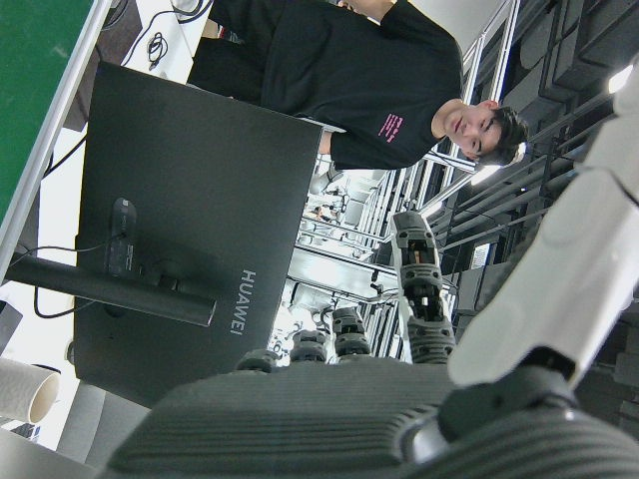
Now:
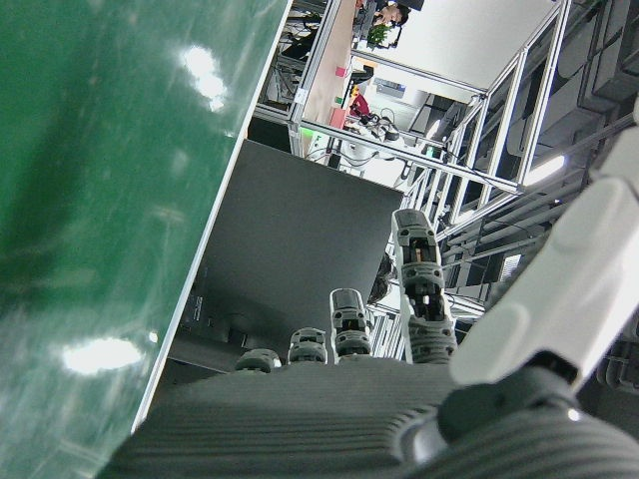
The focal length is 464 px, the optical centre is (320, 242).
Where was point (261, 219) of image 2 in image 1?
[186, 159]
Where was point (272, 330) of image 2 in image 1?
[203, 275]
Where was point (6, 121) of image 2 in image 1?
out of view
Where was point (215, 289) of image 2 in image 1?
[144, 235]
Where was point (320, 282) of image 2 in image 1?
[248, 222]
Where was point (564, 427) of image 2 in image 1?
on the gripper
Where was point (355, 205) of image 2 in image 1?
[277, 140]
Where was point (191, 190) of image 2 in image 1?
[20, 19]
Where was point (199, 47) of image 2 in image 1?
out of view
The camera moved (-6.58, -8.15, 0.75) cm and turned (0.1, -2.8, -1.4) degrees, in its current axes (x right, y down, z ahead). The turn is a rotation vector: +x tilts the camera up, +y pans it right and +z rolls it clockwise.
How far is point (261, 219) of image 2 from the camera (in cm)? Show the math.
Same point in image 1: (186, 159)
Lens distortion: small
Without the rotation = (186, 159) rotated by (-0.1, 2.8, 1.4) degrees = (212, 158)
Disparity in y = 158 - 219 = -61 px
Pixels from centre = 158 - 242 = -84 px
Depth = (focal length * move down - pixels from centre * move ahead) / disparity = (464 * (-8.15) - (-84) * 0.75) / (-61) = (-3781.6 - (-63)) / (-61) = -3718.6 / (-61) = 61.0 cm
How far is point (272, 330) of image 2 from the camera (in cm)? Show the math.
Same point in image 1: (203, 275)
Lens distortion: small
Without the rotation = (203, 275) rotated by (-0.1, 2.8, 1.4) degrees = (226, 273)
Disparity in y = 273 - 330 = -57 px
Pixels from centre = 273 - 242 = 31 px
Depth = (focal length * move down - pixels from centre * move ahead) / disparity = (464 * (-8.15) - 31 * 0.75) / (-57) = (-3781.6 - 23.25) / (-57) = -3804.85 / (-57) = 66.8 cm
